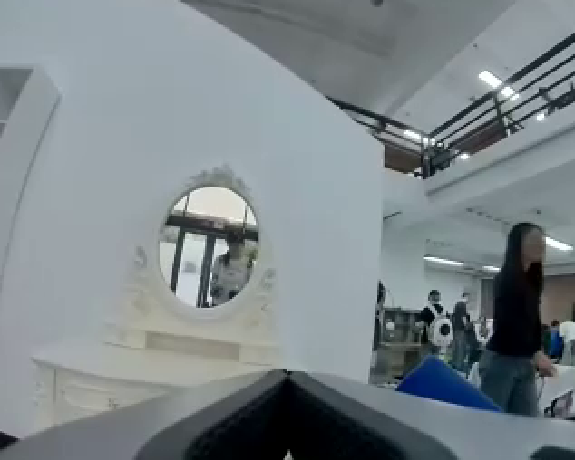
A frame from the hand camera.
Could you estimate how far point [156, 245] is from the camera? 1.13 m
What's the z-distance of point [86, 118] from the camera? 1.15 m
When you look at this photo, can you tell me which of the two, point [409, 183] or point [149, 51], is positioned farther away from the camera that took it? Point [409, 183]
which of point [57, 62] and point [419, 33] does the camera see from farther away Point [419, 33]
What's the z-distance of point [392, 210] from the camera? 4.22 m
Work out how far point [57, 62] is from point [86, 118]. 0.48 m
